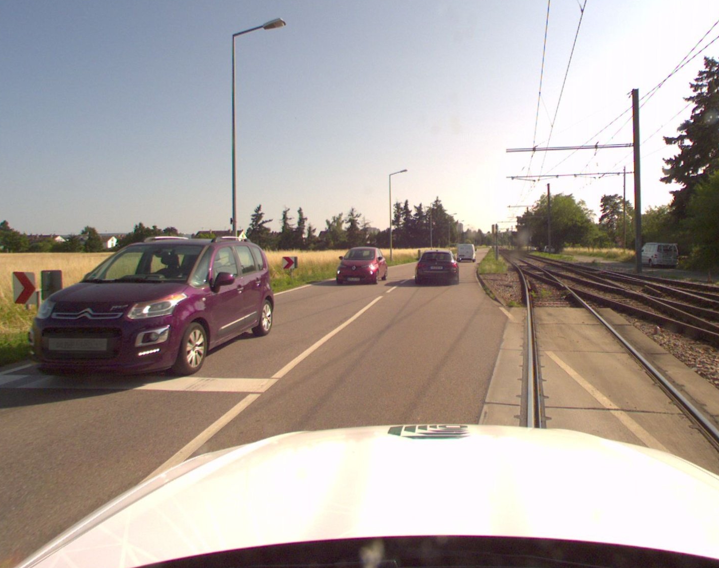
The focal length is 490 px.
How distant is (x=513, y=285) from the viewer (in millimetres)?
20813

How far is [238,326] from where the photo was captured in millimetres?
7404

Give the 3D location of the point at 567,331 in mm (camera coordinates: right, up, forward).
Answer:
(3704, -843, 8363)

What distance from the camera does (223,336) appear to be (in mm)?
7132

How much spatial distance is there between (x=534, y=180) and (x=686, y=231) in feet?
62.8

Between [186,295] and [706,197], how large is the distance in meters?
30.8

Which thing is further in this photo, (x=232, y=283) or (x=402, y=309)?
(x=402, y=309)

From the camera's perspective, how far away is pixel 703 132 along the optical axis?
3811cm

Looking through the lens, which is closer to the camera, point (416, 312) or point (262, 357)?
point (262, 357)

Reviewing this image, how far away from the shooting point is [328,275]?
984 inches

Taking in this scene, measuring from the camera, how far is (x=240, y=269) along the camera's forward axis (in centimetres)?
742

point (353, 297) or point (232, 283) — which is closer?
point (232, 283)

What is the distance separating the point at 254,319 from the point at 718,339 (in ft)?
25.5

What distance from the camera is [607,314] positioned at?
10.2m

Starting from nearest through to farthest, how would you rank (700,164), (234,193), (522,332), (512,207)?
(522,332)
(234,193)
(700,164)
(512,207)

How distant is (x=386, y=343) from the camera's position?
25.2 ft

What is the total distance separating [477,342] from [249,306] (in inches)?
141

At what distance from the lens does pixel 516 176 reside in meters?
28.4

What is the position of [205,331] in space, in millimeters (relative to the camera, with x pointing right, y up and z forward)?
(-1883, -567, 6498)

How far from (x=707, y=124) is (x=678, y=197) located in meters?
12.0

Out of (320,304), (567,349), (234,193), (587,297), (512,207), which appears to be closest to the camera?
(567,349)

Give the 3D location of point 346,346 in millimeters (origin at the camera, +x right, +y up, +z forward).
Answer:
(-159, -911, 7568)

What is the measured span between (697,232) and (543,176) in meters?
12.2
